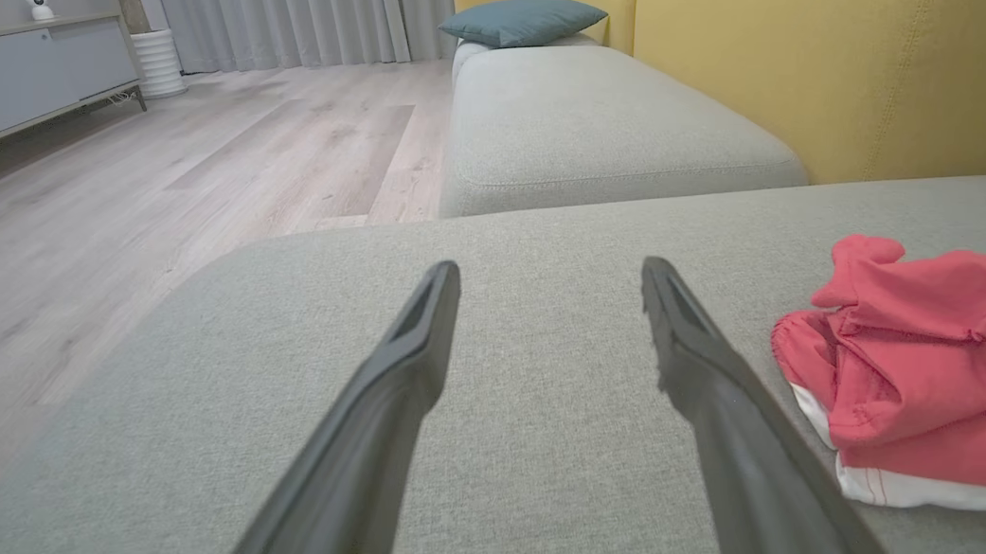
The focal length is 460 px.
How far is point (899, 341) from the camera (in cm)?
21.6
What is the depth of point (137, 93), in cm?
240.0
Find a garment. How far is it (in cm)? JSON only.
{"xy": [959, 367], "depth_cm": 19.9}
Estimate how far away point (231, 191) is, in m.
1.448
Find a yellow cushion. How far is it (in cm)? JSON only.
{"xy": [874, 26], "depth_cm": 60.6}
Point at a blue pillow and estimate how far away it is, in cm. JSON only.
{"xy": [529, 20], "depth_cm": 162.0}
